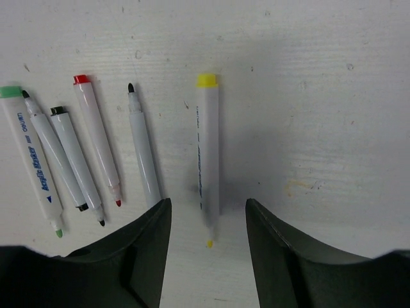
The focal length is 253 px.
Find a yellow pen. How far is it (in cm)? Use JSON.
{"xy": [207, 147], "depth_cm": 14.7}
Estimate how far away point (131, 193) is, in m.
0.17
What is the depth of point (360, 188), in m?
0.15
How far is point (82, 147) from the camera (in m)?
0.17
